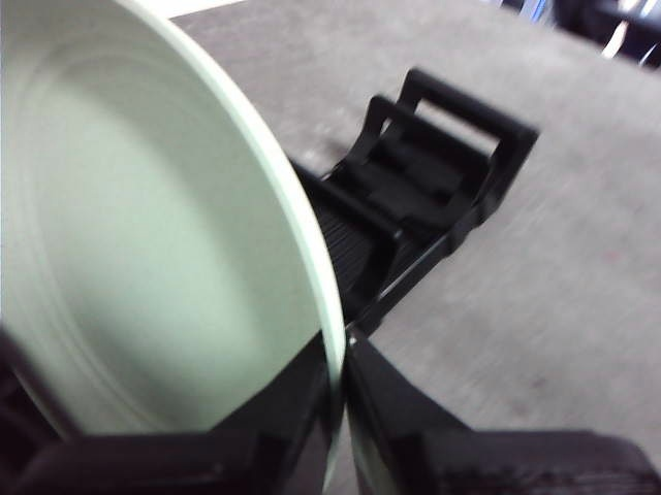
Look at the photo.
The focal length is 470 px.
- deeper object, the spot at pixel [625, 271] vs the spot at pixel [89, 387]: the spot at pixel [625, 271]
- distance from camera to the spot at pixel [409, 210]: 14 in
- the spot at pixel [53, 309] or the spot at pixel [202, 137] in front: the spot at pixel [202, 137]
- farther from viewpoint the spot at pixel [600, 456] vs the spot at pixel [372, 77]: the spot at pixel [372, 77]
